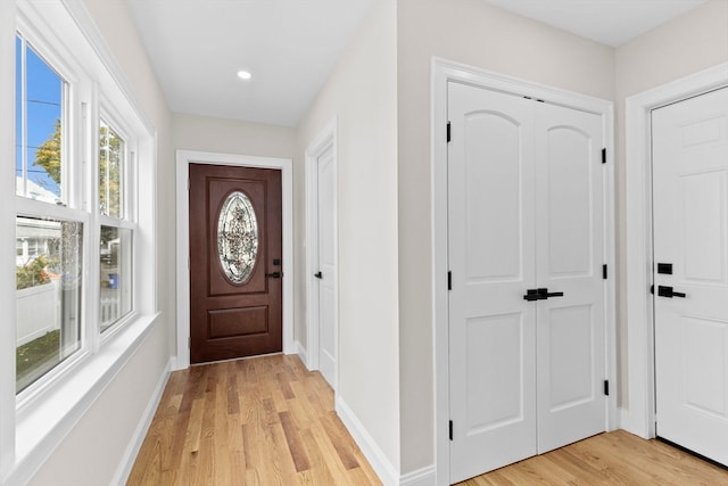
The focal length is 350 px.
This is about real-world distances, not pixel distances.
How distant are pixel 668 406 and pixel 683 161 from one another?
146 centimetres

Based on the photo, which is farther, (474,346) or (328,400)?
(328,400)

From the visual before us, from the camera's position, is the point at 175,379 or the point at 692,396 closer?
the point at 692,396

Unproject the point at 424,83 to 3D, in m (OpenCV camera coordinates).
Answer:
(0.30, -0.77, 1.72)

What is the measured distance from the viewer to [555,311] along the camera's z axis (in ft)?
6.84

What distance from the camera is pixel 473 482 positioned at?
1.79m

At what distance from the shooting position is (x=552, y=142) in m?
2.07

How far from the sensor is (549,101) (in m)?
2.07

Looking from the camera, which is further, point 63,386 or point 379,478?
point 379,478

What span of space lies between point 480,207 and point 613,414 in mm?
1681

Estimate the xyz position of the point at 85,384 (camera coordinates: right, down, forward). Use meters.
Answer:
(-1.08, 0.55, 1.37)

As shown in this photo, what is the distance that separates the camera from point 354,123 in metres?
2.23

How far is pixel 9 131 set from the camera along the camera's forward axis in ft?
2.98

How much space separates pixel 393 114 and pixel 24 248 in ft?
4.98

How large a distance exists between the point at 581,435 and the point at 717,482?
59 cm

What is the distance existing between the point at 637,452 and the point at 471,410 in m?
1.09

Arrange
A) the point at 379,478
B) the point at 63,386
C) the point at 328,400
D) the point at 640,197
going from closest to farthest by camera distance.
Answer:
1. the point at 63,386
2. the point at 379,478
3. the point at 640,197
4. the point at 328,400

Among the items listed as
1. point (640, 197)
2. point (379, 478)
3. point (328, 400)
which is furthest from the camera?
point (328, 400)

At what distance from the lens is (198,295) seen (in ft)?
11.8

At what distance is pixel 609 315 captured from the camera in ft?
7.47

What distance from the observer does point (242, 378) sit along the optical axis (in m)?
3.21

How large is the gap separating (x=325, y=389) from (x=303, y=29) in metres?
2.65

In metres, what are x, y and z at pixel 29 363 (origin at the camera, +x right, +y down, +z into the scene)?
(-1.14, 0.41, 1.21)
